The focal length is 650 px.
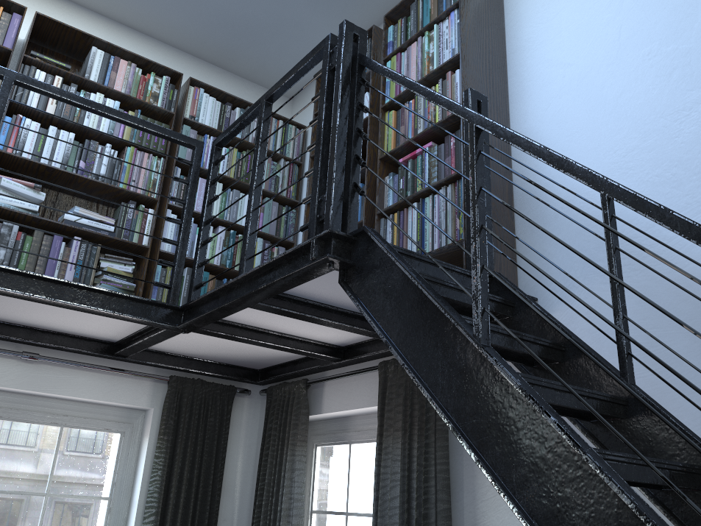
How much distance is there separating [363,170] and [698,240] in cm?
216

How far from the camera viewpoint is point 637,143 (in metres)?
2.27

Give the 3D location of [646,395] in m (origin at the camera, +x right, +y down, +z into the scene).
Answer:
(0.77, 0.35, 1.73)

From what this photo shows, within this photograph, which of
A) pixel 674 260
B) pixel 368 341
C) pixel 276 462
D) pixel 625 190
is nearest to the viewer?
pixel 625 190

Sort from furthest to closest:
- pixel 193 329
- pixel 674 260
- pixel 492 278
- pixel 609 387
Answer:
pixel 193 329 > pixel 492 278 > pixel 674 260 > pixel 609 387

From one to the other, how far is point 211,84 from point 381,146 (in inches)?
71.5

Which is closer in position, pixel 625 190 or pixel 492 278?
pixel 625 190

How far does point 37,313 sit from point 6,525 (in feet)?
3.53

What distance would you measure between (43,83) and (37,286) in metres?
0.88

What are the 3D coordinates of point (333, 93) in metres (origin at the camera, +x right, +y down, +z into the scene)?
(-0.06, -0.60, 2.28)

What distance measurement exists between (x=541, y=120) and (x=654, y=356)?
172cm

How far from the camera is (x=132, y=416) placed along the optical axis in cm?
365

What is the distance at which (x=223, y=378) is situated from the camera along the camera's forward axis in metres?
3.87

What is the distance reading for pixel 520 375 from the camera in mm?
1535

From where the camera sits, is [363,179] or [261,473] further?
[261,473]

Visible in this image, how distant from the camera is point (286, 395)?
3574mm

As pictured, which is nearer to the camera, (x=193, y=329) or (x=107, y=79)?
(x=193, y=329)

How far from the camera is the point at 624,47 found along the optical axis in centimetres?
242

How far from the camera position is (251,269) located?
2.33 metres

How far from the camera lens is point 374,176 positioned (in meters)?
3.14

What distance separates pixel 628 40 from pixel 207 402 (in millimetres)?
2765

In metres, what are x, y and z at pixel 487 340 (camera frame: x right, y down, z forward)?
(0.31, 0.17, 1.48)

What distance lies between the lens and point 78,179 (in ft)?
11.2
